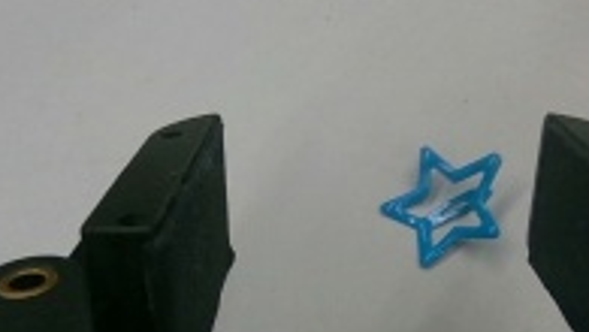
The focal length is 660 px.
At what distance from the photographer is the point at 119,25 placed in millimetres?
233

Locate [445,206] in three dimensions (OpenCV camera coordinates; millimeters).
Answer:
(39, 11, 165)

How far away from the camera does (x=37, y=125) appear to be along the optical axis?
210 mm

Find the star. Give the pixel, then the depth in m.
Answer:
(439, 203), 0.166 m

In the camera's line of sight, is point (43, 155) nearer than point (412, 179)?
No

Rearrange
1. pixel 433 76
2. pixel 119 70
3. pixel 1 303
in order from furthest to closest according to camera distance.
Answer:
pixel 119 70
pixel 433 76
pixel 1 303

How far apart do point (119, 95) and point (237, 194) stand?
0.195 ft

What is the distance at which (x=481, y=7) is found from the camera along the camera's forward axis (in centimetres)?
21.0

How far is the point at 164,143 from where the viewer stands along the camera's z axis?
102mm

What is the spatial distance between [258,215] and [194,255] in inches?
3.34

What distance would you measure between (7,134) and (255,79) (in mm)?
79

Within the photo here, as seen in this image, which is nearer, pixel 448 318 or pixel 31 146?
pixel 448 318

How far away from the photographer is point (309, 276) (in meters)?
0.16

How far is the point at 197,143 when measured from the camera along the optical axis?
0.329 ft

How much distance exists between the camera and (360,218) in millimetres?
168

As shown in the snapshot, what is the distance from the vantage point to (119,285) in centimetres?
7.8

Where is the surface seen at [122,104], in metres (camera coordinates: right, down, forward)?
(-0.053, -0.019, 0.209)

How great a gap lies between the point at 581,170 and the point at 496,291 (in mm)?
66
